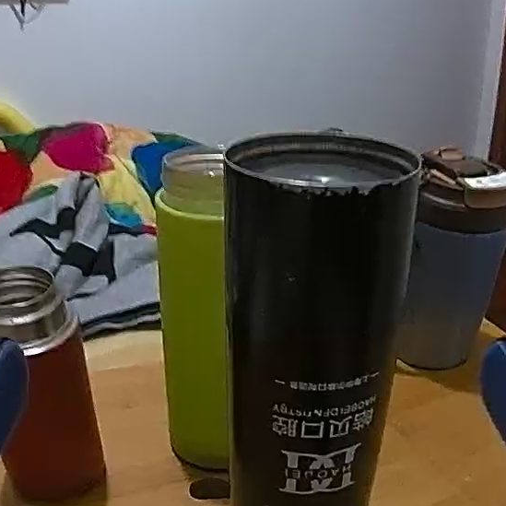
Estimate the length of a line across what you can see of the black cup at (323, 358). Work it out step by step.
Physical span ~ 5.6 cm
Endpoints: (227, 359), (394, 358)
Span in the image = sqrt((394 - 227)**2 + (359 - 358)**2) = 167 px
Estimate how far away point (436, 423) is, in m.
0.338
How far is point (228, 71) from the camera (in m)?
2.007
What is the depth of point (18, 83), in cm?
172.6
